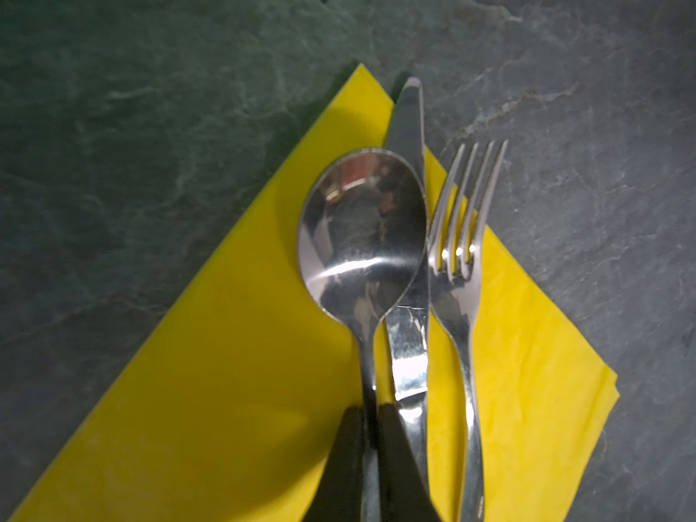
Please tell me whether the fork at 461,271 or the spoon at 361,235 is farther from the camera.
the fork

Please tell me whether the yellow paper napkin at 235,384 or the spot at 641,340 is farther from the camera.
the spot at 641,340

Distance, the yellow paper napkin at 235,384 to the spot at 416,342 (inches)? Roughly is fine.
2 in

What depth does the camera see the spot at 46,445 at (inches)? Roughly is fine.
3 in

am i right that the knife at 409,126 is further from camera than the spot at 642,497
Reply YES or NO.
NO

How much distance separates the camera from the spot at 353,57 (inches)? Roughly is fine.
3 in

